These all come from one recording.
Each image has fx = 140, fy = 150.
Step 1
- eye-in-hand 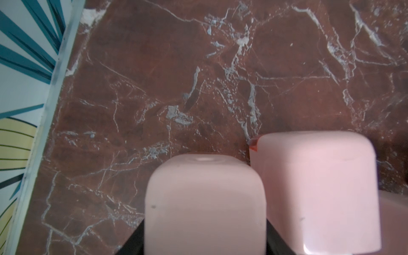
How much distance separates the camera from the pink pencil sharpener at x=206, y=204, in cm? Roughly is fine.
I'd estimate 6 cm.
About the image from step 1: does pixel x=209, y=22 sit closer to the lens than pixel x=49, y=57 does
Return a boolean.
True
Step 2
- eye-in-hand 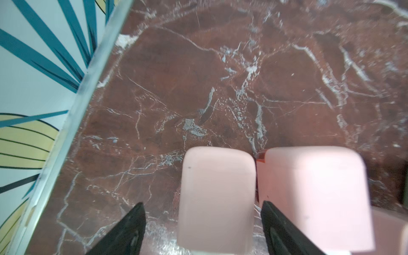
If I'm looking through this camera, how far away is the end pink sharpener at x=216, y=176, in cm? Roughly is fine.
Close to 10 cm.
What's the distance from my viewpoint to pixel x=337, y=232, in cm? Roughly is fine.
It's 9 cm away.
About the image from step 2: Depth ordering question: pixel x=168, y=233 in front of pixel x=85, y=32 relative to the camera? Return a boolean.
True
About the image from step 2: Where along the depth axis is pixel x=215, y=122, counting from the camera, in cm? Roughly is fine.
It's roughly 18 cm from the lens.
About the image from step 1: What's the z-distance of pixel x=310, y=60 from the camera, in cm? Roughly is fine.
Looks like 16 cm.
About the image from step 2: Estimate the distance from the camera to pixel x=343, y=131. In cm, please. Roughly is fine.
It's 18 cm away.
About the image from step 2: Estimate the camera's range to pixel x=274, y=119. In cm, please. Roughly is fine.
18 cm, roughly.
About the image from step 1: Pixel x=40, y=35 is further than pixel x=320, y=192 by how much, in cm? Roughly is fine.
Approximately 11 cm.
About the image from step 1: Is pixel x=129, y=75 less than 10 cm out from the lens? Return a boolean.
False
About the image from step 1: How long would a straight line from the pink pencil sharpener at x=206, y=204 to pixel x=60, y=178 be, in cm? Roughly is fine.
19 cm or so.
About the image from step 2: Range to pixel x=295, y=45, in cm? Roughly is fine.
20 cm, roughly.
